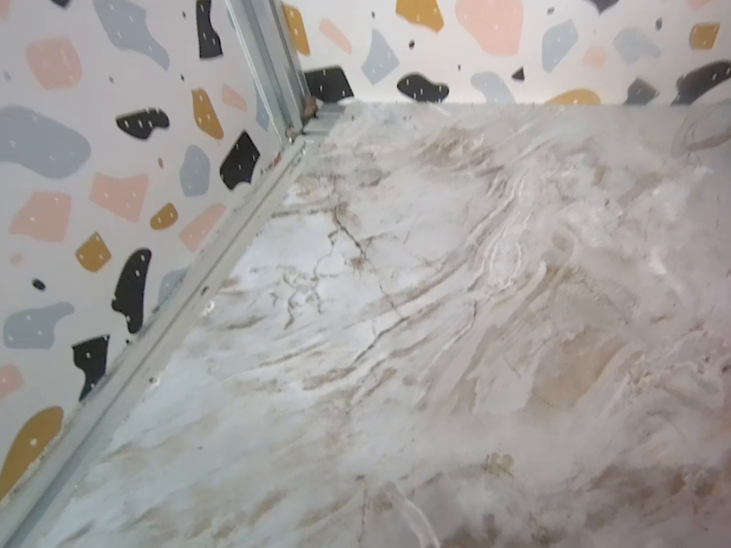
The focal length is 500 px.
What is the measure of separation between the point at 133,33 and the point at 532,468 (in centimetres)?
37.3

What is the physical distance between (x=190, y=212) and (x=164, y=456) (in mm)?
212

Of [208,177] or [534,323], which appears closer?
[534,323]

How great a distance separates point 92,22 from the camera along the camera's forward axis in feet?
1.209

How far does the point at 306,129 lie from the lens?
47.3cm

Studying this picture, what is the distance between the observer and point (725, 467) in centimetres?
17.0

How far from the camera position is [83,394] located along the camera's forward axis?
0.352m

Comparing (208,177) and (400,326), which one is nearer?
(400,326)

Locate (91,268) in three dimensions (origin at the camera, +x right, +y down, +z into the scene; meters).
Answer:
(-0.164, -0.001, 0.362)

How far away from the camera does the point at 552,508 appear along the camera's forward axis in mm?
180

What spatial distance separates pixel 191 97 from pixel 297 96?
9.8 cm

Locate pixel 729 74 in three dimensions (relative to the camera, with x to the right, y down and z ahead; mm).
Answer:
(293, -152, 359)

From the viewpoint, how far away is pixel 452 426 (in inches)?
8.60

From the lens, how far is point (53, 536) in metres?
0.238

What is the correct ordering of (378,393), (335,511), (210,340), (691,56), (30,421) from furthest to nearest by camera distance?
(691,56) > (30,421) > (210,340) > (378,393) > (335,511)

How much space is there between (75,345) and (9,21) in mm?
170

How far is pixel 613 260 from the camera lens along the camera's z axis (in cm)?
26.3

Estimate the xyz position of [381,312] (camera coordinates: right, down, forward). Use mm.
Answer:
(11, 21, 280)

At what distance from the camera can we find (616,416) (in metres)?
0.198

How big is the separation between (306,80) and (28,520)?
375 mm

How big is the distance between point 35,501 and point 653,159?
39.6cm

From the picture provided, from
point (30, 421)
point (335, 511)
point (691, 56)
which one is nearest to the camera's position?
point (335, 511)

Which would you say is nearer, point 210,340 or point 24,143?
point 210,340
